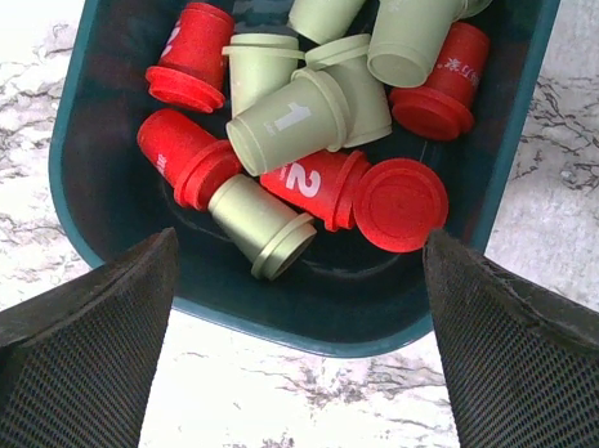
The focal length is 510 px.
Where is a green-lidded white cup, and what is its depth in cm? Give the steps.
Pixel: (344, 57)
Edges: (336, 41), (365, 143)
Size in pixels = sqrt((365 - 336)^2 + (143 - 41)^2) = 106 px
Real size: about 4.3 cm
Distance = focal length * real size / size in pixels = 510 * 4.3 / 106 = 20.7 cm
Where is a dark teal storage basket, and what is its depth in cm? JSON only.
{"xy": [352, 299], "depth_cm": 22.2}
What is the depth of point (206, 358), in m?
0.252
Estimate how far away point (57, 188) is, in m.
0.191
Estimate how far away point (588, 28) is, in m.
0.226
